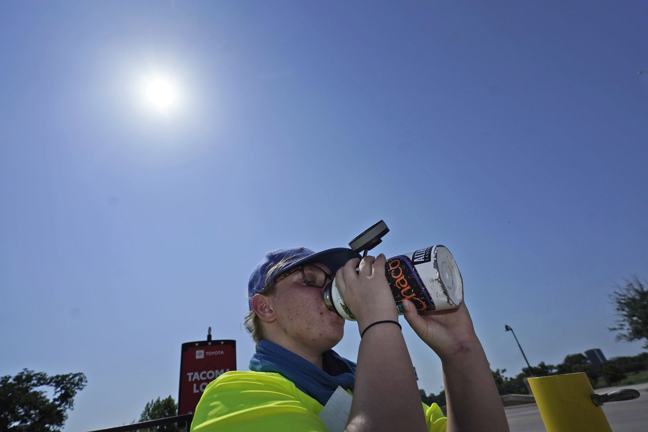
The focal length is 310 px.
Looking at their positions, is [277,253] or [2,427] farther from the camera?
[2,427]

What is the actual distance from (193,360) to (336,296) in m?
4.61

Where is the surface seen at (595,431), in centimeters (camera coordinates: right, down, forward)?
(129, 102, 149)

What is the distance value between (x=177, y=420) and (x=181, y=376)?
6.11ft

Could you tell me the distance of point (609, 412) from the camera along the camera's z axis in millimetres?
6750

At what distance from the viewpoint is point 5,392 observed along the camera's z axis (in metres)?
22.7

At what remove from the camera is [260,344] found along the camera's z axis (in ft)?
5.35

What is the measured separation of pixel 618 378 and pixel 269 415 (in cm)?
2434

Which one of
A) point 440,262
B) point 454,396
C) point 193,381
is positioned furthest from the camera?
point 193,381

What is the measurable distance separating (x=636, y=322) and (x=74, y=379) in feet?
141

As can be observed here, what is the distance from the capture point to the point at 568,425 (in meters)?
1.53

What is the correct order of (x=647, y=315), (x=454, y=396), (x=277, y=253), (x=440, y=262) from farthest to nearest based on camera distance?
1. (x=647, y=315)
2. (x=277, y=253)
3. (x=454, y=396)
4. (x=440, y=262)

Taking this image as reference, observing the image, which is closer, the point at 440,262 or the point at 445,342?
the point at 440,262

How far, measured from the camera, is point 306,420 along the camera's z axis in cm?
98

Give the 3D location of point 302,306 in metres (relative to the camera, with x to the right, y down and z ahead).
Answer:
(-0.11, 0.45, 1.57)

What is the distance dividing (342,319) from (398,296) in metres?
0.48

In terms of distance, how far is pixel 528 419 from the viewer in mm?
8258

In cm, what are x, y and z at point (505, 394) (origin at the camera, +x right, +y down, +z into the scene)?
(980, 966, 1698)

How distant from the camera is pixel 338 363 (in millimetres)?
1859

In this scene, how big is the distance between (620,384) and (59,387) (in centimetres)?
3851

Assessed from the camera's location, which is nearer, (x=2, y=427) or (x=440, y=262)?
(x=440, y=262)

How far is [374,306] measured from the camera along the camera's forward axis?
111 centimetres

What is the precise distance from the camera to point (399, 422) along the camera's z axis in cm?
86
